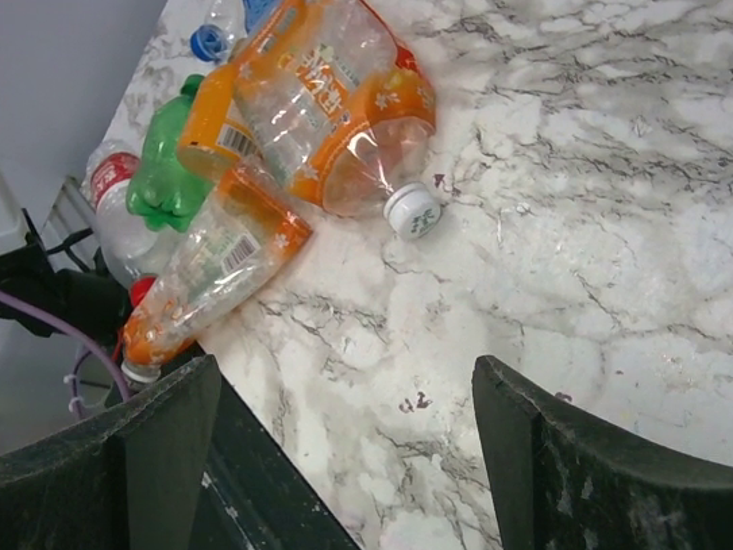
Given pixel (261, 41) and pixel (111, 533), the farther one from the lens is pixel (261, 41).
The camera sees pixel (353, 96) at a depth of 33 centimetres.
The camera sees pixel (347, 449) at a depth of 33 centimetres.
